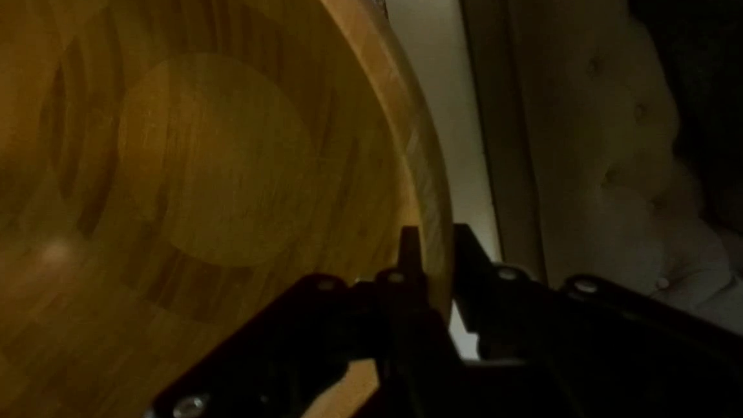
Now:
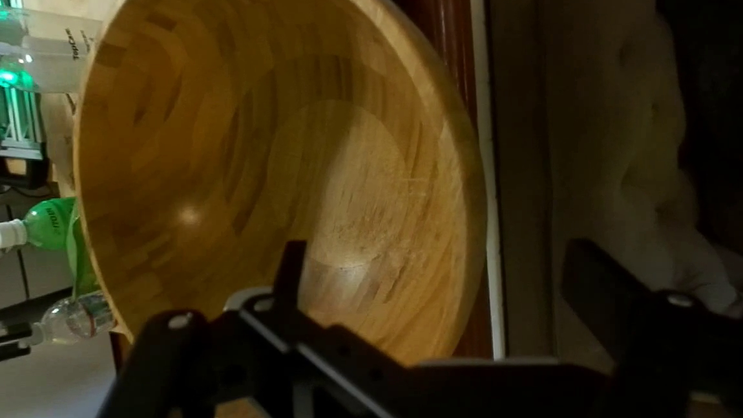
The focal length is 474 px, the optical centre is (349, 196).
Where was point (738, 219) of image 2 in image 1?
[739, 204]
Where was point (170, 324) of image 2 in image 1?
on the gripper
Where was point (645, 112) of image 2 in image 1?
[627, 114]
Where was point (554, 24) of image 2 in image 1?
[526, 45]
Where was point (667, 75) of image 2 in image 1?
[652, 75]
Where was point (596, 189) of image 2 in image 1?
[579, 191]
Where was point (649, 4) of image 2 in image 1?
[623, 13]
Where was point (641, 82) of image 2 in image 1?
[619, 87]
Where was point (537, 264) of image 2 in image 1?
[532, 260]
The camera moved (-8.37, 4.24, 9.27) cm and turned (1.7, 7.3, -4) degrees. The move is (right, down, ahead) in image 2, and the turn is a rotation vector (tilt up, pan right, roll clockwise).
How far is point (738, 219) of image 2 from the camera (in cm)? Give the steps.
In image 1: (739, 204)
Lens distortion: small
Without the rotation = (739, 204) rotated by (-1.7, -7.3, 4) degrees = (646, 240)
Parallax in x = 646 − 738 = -92 px
Pixels from centre = 646 − 349 = 297 px
Depth = (focal length × move right − pixels from centre × move ahead) / parallax = (474 × (-8.37) − 297 × 9.27) / (-92) = (-3967.38 − 2753.19) / (-92) = -6720.57 / (-92) = 73.0 cm
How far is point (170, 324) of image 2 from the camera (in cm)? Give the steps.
In image 1: it moves with the camera, so can't triangulate
Estimated depth ≈ 10.5 cm
